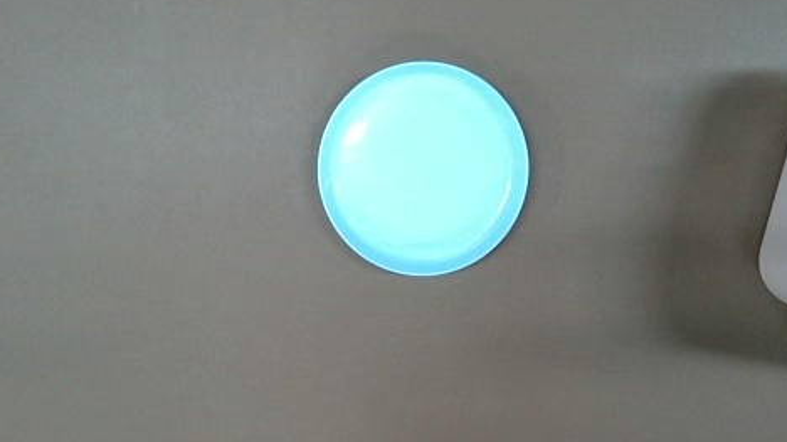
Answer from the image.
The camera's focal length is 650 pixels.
Check whether the width of the round light-blue plate is under 30 centimeters. Yes or no?
=> Yes.
Where along the depth axis is the round light-blue plate, counting from the camera in cm? A rough figure will do.
=> 58 centimeters.
